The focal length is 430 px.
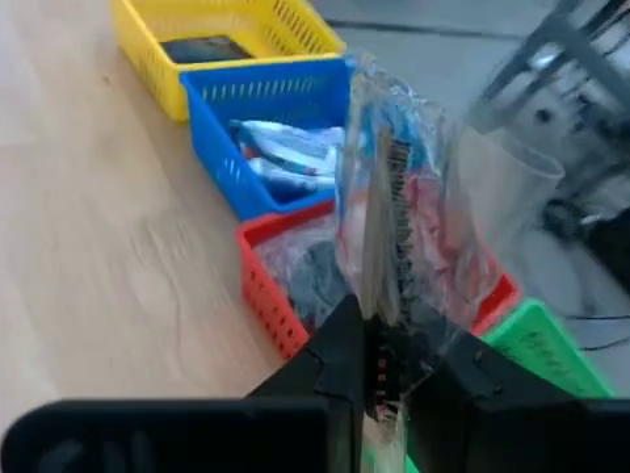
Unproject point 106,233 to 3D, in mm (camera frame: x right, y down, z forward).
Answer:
(-112, -2, 236)

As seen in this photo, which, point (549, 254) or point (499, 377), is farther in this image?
point (549, 254)

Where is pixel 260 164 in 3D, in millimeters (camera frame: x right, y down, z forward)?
(-33, -44, 269)

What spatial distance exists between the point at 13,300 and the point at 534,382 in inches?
8.68

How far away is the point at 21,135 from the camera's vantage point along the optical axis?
247 mm

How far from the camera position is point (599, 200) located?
2.525 m

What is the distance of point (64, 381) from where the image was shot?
0.192 m

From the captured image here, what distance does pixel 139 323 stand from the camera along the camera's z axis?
0.217 m

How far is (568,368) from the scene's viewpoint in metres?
0.244

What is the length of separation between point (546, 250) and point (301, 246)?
211.6cm

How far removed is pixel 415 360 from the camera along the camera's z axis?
0.076 m

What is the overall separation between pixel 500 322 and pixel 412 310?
0.183 m

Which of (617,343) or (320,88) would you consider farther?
(617,343)

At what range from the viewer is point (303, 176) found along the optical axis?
274 mm

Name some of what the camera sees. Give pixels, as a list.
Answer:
- clear-wrapped packet (407, 209)

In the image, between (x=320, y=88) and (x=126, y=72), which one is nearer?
(x=126, y=72)

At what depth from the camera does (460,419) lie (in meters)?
0.062

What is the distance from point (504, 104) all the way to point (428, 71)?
0.594 m
